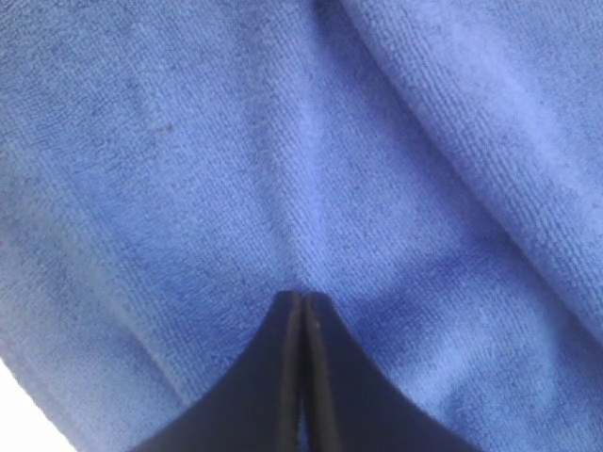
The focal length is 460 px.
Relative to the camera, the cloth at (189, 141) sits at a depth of 116 millimeters.
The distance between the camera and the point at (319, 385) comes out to 77 millimeters.
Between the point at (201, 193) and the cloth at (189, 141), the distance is 13 millimeters.
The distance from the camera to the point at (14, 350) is 116 millimeters.
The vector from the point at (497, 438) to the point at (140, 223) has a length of 108 millimeters.
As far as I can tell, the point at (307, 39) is 115 millimeters from the camera.
